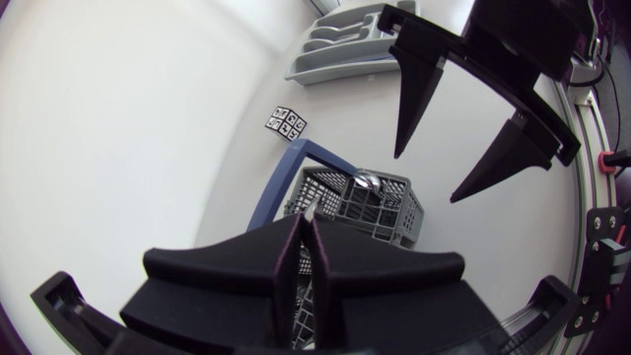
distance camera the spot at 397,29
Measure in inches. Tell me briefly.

From the lens, the spot at 397,29 is about 4.9 in away.

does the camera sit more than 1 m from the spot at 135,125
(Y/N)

N

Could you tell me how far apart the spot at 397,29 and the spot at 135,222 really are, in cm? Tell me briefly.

The distance from the spot at 397,29 to the spot at 135,222 is 73.1 cm.

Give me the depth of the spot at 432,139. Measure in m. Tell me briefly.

From where the picture was taken, the spot at 432,139 is about 0.319 m away.

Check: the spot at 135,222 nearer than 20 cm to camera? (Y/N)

N

